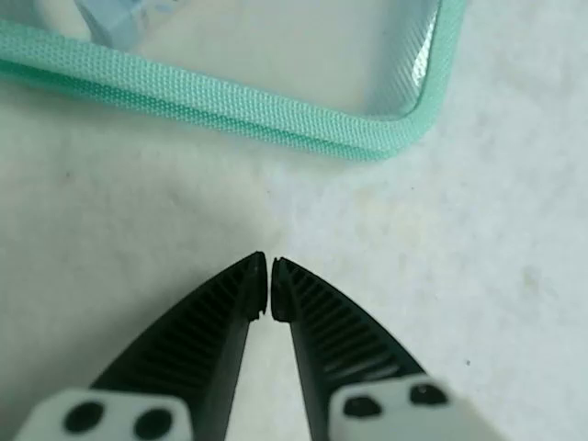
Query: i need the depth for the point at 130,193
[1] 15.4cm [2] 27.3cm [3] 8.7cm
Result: 1
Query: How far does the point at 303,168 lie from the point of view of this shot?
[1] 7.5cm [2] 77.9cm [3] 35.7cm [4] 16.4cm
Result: 4
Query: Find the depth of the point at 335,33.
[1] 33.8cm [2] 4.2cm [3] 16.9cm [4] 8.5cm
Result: 3
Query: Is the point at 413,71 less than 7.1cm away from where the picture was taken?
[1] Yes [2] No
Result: 2
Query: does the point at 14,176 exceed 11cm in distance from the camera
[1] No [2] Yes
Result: 2
